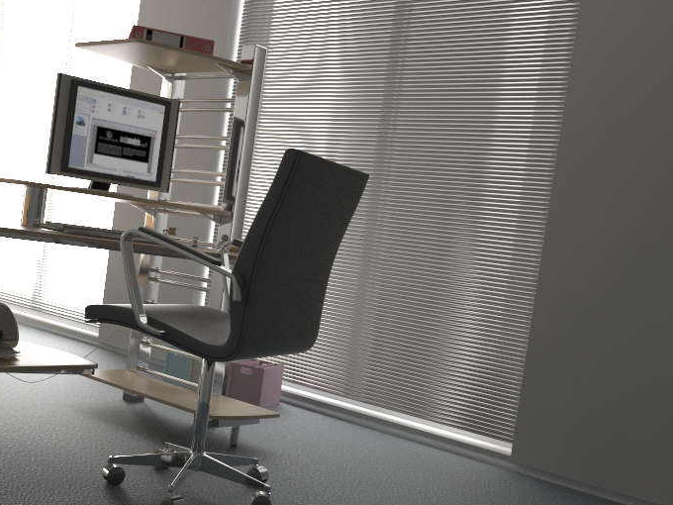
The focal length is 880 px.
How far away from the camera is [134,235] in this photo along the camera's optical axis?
8.12 feet

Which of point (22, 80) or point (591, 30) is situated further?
point (22, 80)

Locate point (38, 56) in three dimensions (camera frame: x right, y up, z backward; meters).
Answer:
(-2.17, 1.42, -6.30)

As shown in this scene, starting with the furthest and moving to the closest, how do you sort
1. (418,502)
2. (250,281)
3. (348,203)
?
(418,502) > (348,203) > (250,281)

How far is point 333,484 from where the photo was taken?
298 centimetres

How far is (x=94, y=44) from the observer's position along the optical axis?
3.40 meters

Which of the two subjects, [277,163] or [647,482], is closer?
[647,482]

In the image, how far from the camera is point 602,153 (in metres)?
3.53

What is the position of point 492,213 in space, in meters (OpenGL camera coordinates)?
(0.67, 0.17, -3.87)

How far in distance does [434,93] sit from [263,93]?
1070 millimetres

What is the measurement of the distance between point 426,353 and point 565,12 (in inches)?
61.7

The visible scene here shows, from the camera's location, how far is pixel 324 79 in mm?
4505

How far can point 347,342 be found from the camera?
14.0 ft

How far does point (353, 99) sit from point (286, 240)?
6.85 feet

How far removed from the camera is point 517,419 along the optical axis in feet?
12.0

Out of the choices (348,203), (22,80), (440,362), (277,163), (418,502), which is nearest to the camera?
(348,203)

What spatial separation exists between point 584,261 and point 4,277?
446cm

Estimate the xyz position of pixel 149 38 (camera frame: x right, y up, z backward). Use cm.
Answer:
(-72, 83, -338)

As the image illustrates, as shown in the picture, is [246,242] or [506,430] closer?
[246,242]

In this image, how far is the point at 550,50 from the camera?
3.78 metres

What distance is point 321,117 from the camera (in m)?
4.49

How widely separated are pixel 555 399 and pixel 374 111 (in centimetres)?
162

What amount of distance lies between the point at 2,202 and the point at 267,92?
2593mm
